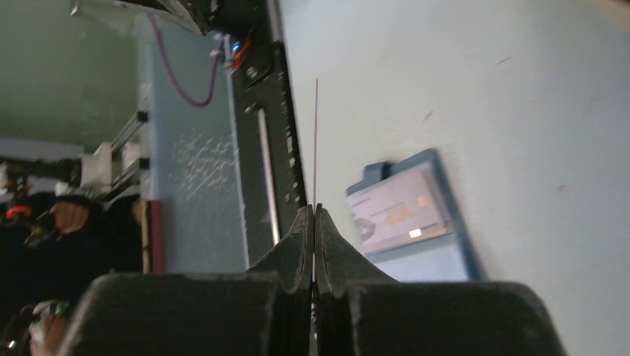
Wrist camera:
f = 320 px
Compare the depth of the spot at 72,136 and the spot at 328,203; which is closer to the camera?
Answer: The spot at 328,203.
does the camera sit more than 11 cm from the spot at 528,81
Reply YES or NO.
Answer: YES.
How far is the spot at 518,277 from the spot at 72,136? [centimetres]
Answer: Approx. 219.2 cm.
